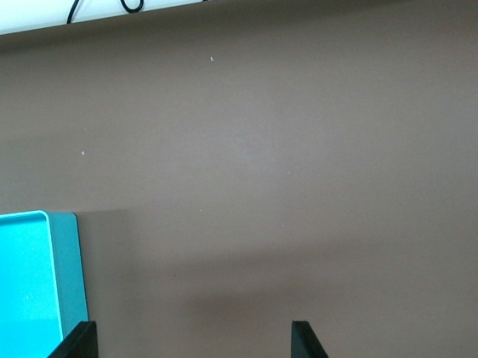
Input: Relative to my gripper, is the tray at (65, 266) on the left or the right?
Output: left
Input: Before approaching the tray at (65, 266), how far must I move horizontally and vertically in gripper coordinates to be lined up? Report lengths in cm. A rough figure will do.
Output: 24 cm to the left; 8 cm down
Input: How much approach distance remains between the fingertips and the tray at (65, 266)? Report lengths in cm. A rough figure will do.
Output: 37 cm
